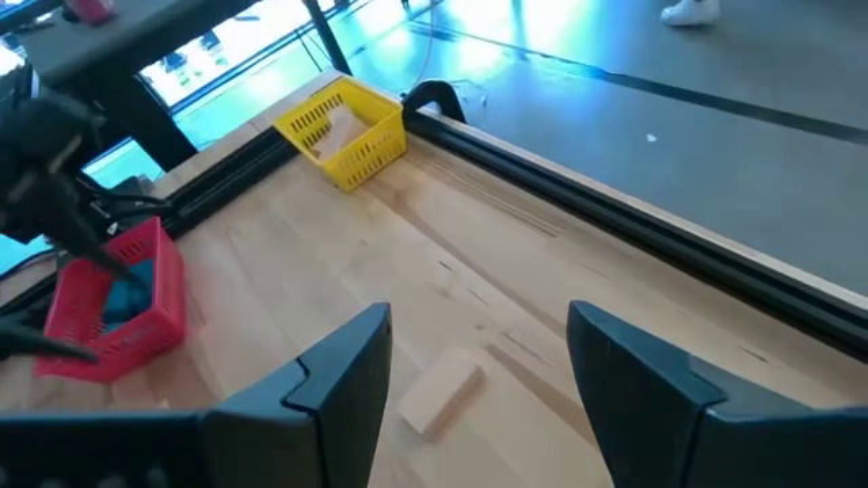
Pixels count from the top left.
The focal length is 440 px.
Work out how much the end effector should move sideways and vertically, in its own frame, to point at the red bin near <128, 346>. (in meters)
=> 0.300 m to the left, then 0.172 m down
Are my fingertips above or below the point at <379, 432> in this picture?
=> above
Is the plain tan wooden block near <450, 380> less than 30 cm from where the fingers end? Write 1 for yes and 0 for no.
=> 1
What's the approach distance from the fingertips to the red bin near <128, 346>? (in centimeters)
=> 24.5 cm
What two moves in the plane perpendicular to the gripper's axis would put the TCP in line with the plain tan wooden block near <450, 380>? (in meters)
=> 0.005 m to the left, then 0.138 m down
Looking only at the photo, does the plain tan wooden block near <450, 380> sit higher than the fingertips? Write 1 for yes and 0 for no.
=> 0
